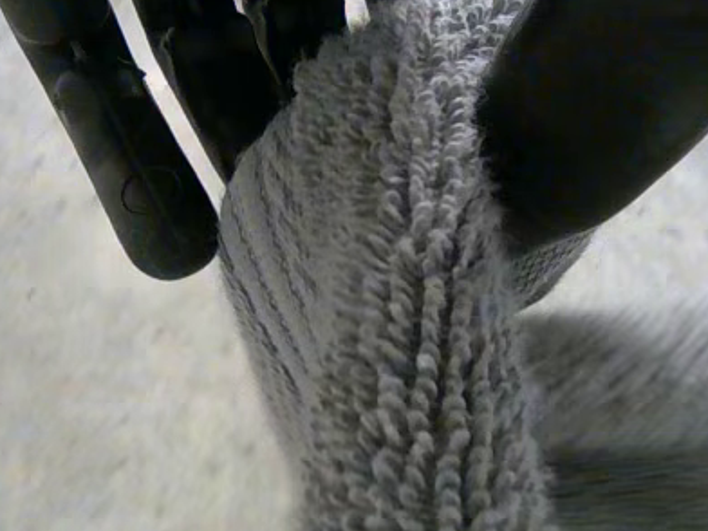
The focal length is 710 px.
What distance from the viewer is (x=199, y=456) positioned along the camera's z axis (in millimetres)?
529

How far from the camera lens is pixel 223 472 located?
53.2 centimetres

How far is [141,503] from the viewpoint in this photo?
497 mm

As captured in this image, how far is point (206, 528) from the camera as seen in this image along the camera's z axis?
0.508m
